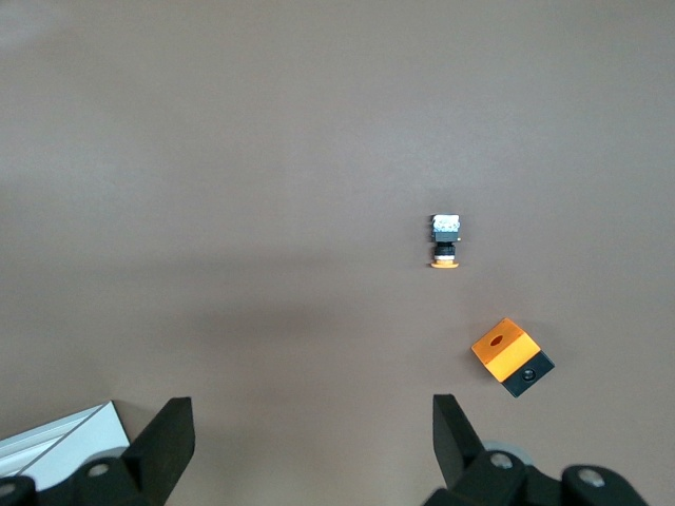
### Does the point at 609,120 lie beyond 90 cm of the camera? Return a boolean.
False

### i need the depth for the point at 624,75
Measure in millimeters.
About 563 mm

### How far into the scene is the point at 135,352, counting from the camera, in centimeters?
About 65.6 cm

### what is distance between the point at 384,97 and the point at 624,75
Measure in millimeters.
About 335 mm

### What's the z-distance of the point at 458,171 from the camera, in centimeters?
About 59.3 cm

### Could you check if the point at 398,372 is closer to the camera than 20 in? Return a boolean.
False

